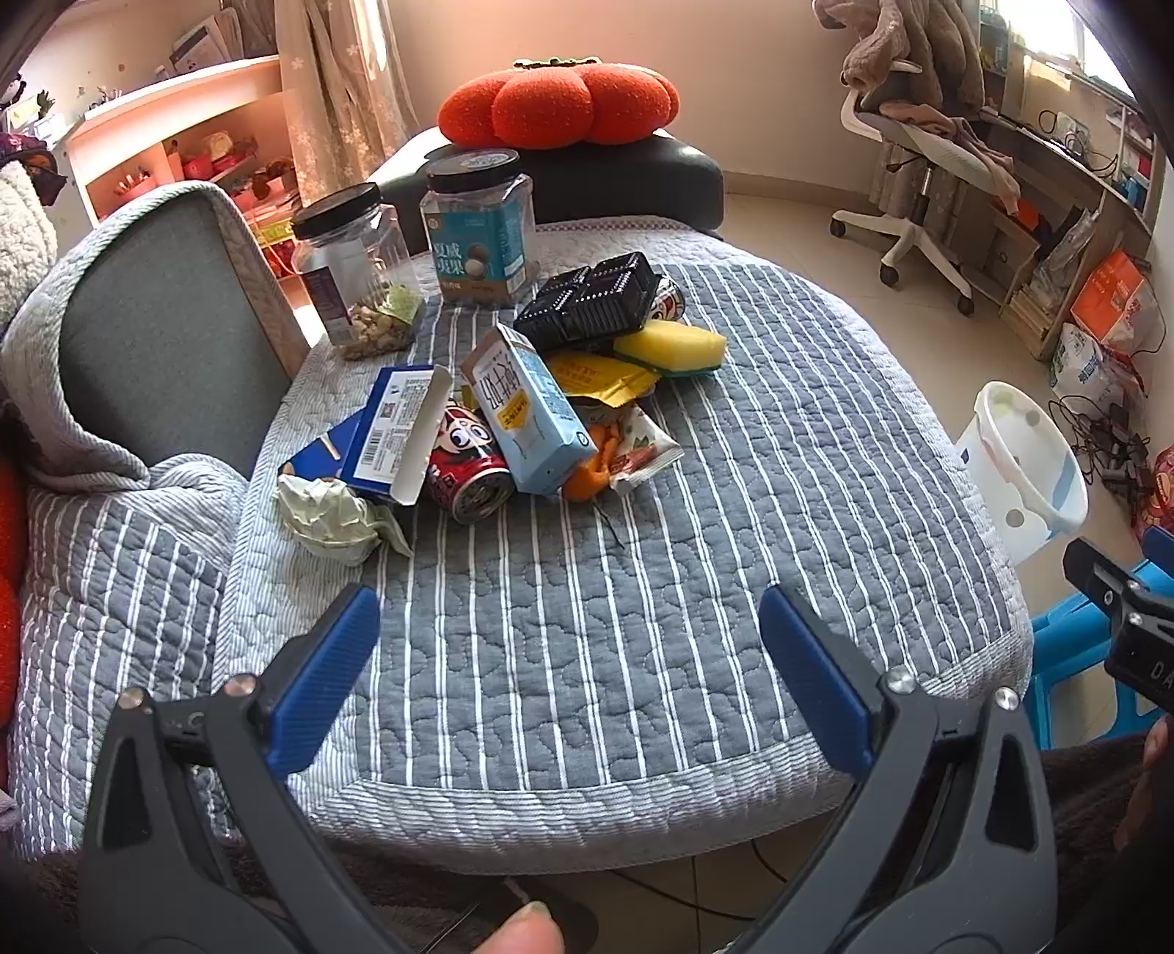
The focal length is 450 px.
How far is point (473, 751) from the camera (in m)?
0.210
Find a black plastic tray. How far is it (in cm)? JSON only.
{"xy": [588, 301], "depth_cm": 33.4}
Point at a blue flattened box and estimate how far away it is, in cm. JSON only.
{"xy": [392, 434], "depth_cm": 27.8}
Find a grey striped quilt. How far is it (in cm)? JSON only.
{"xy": [588, 624], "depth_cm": 25.7}
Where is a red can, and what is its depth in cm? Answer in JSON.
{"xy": [469, 470], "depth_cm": 27.5}
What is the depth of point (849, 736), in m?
0.061
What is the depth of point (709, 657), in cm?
23.8
